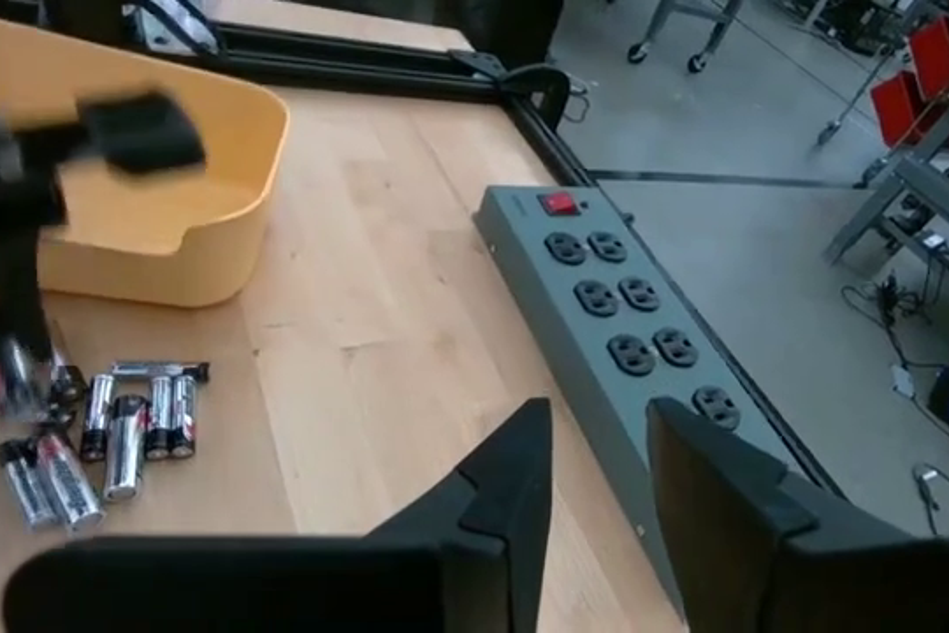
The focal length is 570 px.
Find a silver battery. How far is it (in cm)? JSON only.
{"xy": [130, 405], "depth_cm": 26.6}
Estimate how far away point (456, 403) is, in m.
0.35
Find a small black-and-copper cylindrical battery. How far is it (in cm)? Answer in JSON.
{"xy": [181, 438], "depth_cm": 26.8}
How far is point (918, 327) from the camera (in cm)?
245.6
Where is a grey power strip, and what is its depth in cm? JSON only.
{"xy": [610, 327], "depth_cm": 38.1}
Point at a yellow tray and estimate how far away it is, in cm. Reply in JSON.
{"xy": [197, 243], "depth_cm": 28.5}
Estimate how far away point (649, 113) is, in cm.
307.4
